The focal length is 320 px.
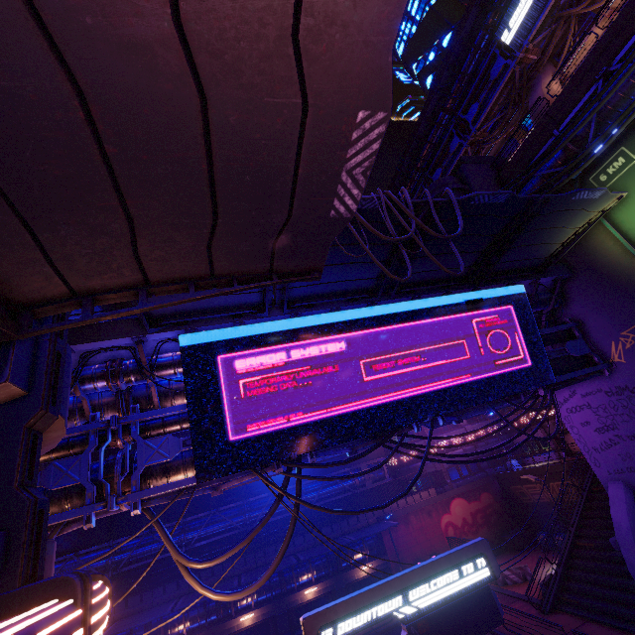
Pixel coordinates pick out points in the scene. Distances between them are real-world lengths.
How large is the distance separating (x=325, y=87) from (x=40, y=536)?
5531mm

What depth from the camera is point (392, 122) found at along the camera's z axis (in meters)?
78.6

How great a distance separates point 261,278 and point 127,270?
5.80ft

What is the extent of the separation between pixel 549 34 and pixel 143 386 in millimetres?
42626

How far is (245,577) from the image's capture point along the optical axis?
23062 mm

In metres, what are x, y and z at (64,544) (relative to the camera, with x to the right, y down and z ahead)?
(-21.59, 19.38, 27.14)

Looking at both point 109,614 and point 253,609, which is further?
point 253,609

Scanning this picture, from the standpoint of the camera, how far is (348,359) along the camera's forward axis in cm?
1105

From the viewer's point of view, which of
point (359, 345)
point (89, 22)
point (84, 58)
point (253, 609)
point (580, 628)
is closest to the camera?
point (89, 22)

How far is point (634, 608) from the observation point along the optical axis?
15.5 meters

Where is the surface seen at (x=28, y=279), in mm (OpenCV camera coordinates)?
(-3284, -434, 3605)

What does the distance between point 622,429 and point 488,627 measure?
12.0 m

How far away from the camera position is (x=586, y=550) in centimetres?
1958

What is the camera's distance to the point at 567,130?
13453mm

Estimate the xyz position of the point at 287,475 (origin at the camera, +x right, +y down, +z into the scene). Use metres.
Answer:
(-0.96, 5.01, 10.05)

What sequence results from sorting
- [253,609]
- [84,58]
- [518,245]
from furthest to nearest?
[253,609] → [518,245] → [84,58]

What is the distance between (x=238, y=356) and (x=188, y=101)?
818cm

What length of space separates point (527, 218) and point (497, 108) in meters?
33.1

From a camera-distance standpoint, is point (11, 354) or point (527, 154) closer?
point (11, 354)

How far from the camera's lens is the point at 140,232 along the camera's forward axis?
3607mm

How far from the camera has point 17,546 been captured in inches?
129

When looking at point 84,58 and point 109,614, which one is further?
point 109,614

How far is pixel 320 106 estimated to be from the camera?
2941mm
